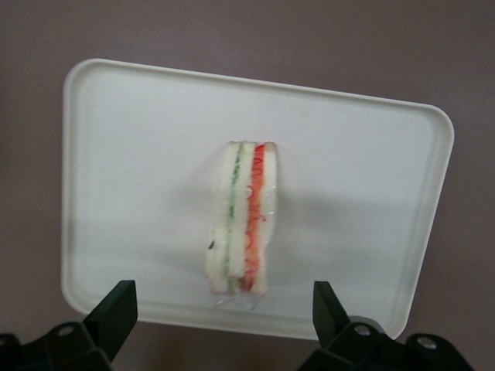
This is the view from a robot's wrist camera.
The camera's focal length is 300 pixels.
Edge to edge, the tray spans 27.4 centimetres.
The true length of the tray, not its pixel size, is 39.3 centimetres.
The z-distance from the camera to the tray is 30.5 centimetres.
